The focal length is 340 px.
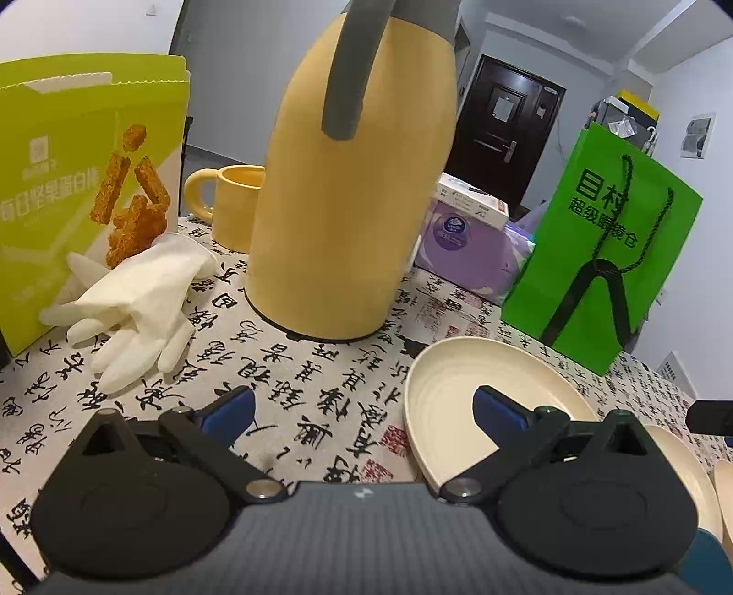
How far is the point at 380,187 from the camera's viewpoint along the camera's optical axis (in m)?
0.218

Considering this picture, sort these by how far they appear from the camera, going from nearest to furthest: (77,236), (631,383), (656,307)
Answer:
(77,236) < (631,383) < (656,307)

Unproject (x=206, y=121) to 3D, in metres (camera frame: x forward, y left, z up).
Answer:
(2.930, 1.650, 1.913)

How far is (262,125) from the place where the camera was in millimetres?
2724

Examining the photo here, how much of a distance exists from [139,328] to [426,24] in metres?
0.290

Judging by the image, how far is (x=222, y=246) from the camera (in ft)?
1.189

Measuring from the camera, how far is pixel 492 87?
146.29 inches

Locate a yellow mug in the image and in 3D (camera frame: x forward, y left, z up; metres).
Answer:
(234, 206), at (0.335, 0.138, 0.104)

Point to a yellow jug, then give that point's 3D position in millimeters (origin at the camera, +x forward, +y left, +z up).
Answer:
(348, 206), at (222, 11, 65)

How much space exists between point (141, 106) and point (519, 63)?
16.204 ft

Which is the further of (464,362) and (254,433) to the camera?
(464,362)

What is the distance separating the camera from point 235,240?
35.4 centimetres

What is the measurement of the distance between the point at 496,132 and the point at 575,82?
141.9 centimetres

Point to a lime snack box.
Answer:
(69, 183)

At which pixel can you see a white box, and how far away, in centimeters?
(472, 202), 37.7 centimeters

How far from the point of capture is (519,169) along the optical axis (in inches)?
159.82

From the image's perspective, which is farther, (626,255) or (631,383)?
(631,383)

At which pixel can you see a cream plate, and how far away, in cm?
(458, 380), 29.0 cm

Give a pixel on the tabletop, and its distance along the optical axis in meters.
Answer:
[293,394], 0.230 meters

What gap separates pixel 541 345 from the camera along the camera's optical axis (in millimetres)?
393

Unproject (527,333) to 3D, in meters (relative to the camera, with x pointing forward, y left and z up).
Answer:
(0.404, -0.208, -0.037)

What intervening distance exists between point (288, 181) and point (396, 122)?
84 mm

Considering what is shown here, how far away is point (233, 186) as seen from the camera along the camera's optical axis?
324mm
